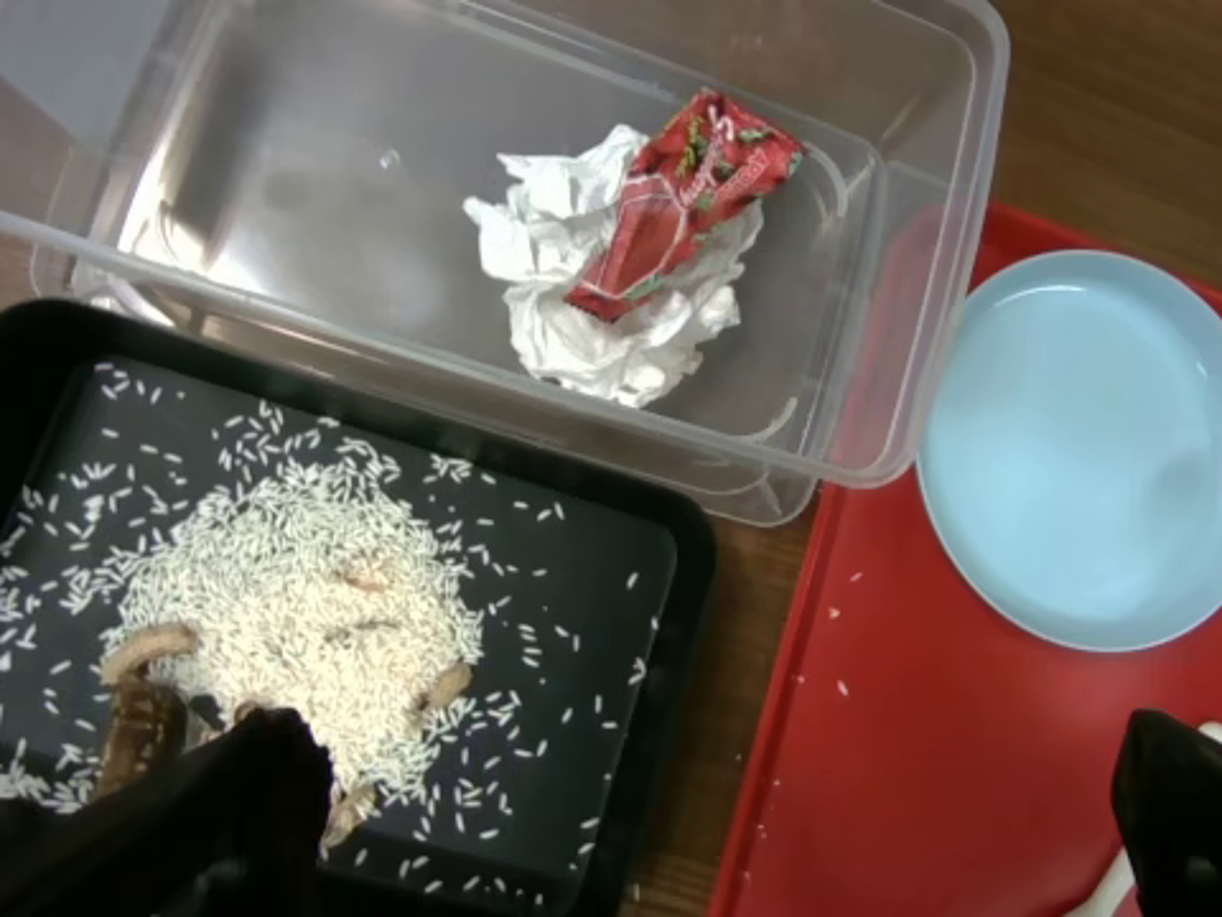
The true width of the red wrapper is 0.041 meters.
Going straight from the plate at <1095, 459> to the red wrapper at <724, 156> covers 0.224 meters.
